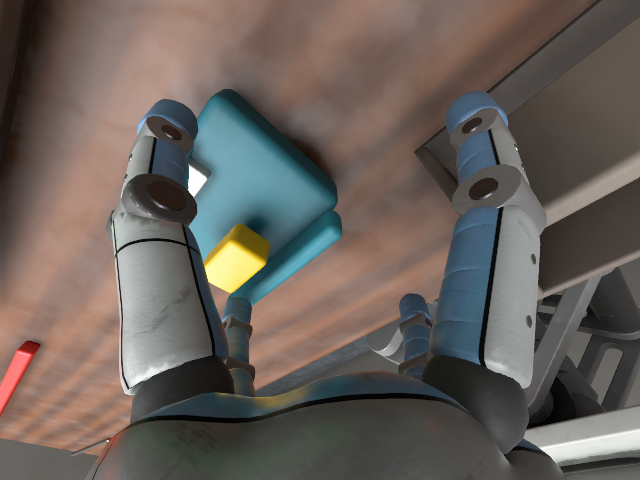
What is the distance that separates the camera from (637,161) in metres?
0.066

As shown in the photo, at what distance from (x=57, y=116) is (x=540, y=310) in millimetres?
1504

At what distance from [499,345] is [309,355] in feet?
0.922

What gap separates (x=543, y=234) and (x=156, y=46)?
228mm

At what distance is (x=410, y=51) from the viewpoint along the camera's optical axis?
121 millimetres

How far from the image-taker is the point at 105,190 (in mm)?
168

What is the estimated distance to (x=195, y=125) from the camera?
91mm

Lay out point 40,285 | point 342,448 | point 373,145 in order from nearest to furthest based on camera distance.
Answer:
point 342,448 → point 373,145 → point 40,285

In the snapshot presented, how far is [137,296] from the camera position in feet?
0.154

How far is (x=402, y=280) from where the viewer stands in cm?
21.8

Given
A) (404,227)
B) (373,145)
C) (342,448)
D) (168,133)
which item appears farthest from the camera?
(404,227)

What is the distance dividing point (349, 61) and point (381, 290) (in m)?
0.168

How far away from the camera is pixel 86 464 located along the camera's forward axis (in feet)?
4.320

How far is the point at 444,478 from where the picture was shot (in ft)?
0.082

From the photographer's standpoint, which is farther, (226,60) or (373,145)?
(373,145)

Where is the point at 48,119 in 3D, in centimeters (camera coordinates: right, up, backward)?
(-14.6, 6.5, -14.1)

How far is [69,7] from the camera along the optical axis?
113 mm

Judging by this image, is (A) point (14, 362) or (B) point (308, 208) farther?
(A) point (14, 362)

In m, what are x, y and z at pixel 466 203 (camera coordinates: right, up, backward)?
(0.034, 0.008, -0.061)

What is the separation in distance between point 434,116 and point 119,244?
0.486 ft

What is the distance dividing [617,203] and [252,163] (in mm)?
190

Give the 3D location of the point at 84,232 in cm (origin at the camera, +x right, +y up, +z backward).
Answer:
(-17.0, 0.5, -18.9)

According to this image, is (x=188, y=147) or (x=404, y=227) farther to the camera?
(x=404, y=227)
